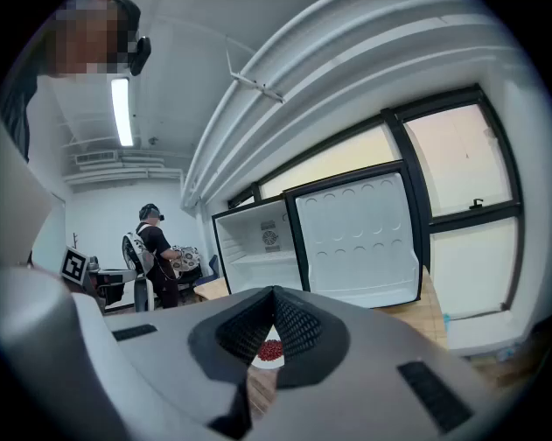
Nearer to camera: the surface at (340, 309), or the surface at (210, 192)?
the surface at (340, 309)
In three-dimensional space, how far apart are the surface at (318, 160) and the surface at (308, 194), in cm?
95.3cm
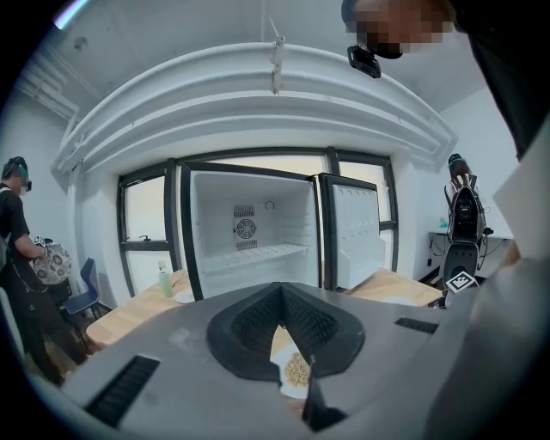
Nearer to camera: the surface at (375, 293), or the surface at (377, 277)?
the surface at (375, 293)
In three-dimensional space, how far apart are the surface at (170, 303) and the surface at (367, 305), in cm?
70.5cm
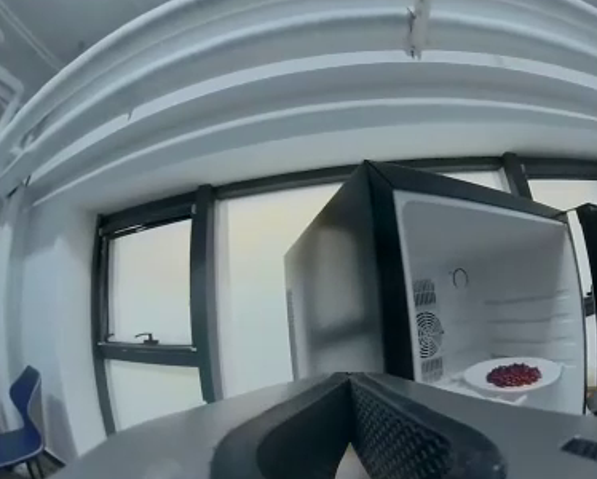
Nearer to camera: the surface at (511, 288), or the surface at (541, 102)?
the surface at (511, 288)
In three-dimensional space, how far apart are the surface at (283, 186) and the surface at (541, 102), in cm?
140.7cm
